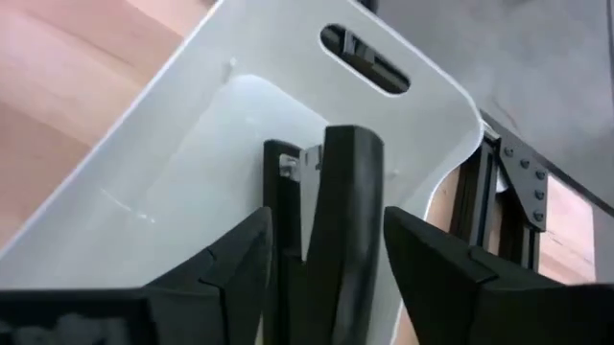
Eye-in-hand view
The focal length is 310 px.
how far is the hand from the white bin near (x=192, y=192) at the finger tips
A: 42 millimetres B: 196 millimetres C: 91 millimetres D: 19 millimetres
C
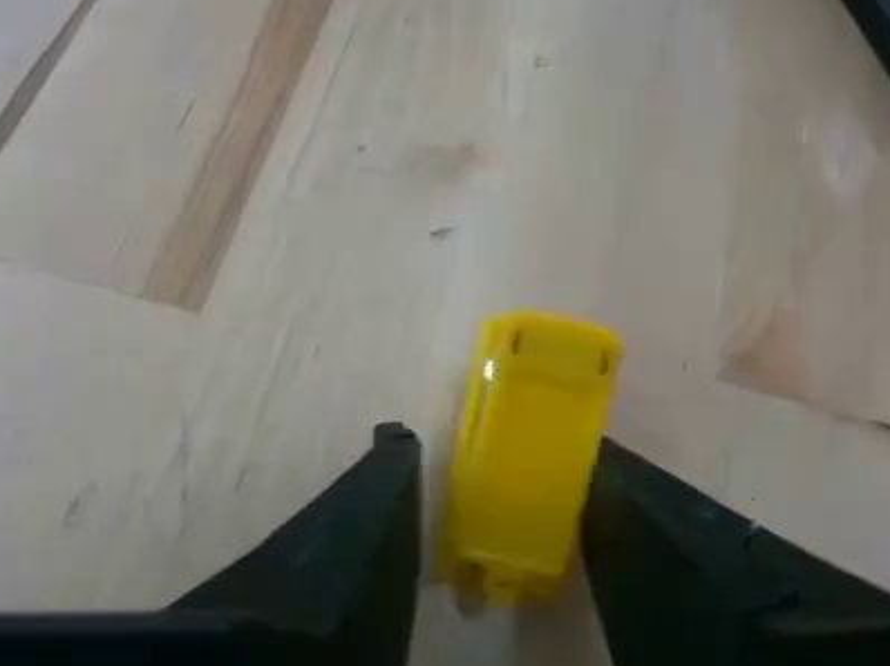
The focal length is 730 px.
how far is the hand from the small yellow staple remover near (x=531, y=412) at the finger tips
No need to be exact.
11 millimetres.
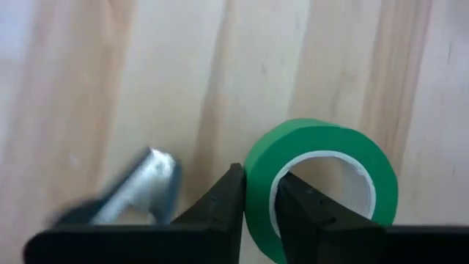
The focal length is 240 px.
how far is the hand from the green tape roll near (x=322, y=172) at the finger tips
A: 67 millimetres B: 31 millimetres
A
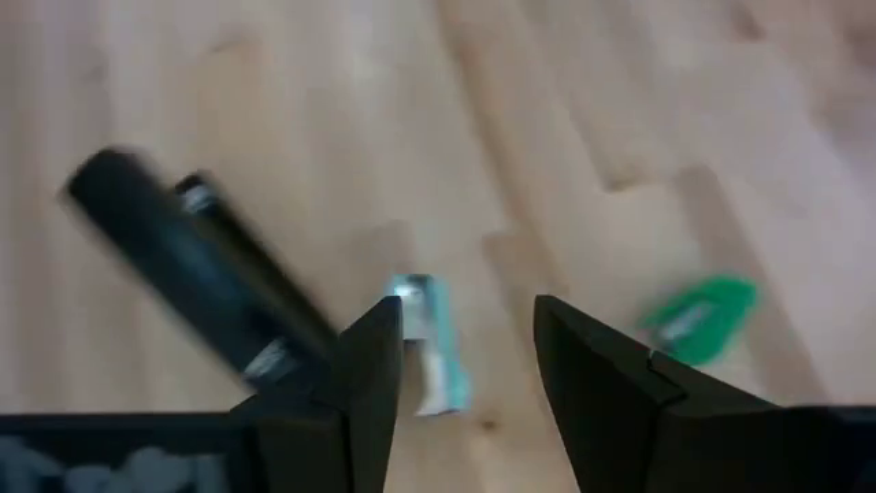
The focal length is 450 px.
how far is the hand from the stapler remover near (x=431, y=359) at the finger tips
A: 54 millimetres B: 125 millimetres C: 82 millimetres
A
